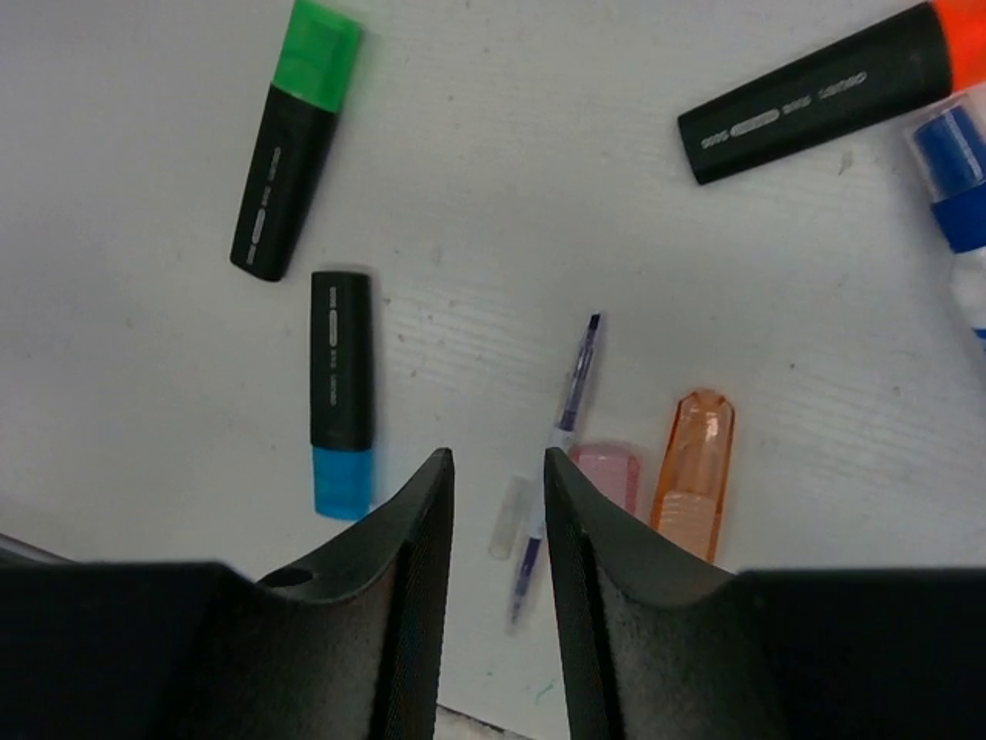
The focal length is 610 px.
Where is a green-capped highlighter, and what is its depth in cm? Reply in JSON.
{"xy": [316, 60], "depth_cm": 21.5}
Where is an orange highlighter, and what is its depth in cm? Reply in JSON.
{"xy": [686, 515], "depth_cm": 22.2}
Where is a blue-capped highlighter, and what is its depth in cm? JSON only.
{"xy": [344, 420], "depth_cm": 24.7}
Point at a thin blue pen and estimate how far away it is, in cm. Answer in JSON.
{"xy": [563, 432], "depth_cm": 23.7}
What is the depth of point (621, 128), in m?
0.208
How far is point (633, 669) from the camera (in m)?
0.052
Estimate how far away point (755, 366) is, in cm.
21.4
